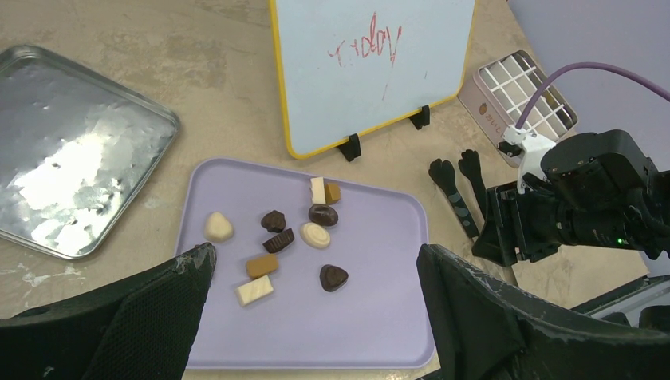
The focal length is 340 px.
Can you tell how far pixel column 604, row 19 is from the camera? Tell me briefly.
0.693m from the camera.
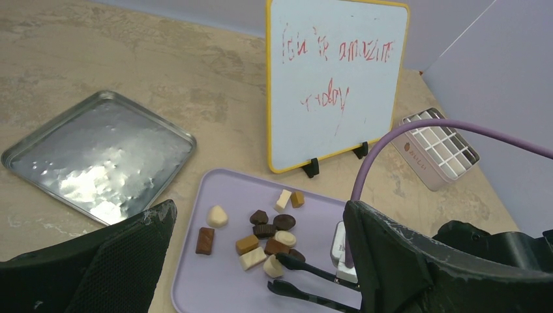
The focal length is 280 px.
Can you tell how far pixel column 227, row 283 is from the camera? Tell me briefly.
0.379m from the camera.
